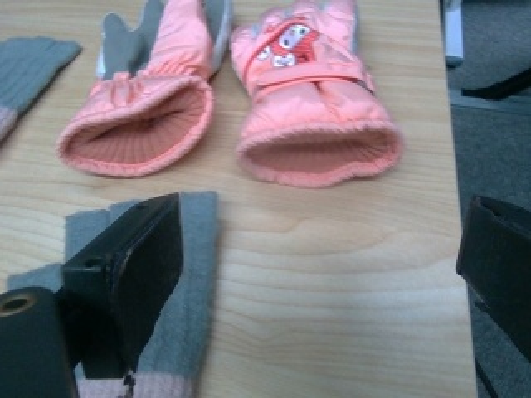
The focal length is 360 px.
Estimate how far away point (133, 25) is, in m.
0.362
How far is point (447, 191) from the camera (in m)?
0.228
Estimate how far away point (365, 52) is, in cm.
32.1
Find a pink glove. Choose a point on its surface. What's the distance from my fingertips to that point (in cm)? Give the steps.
Where the fingertips would meet: at (313, 219), depth ≈ 11.2 cm
Pink glove: at (140, 123), depth ≈ 22.9 cm
Forward = object depth − fingertip depth = 22.9 − 11.2 = 11.7 cm
Right of the fingertips ≈ -10.1 cm
Down from the fingertips ≈ -5.4 cm
Distance = √(forward² + right² + down²) = √(11.7² + (-10.1)² + (-5.4)²) = 16.4 cm
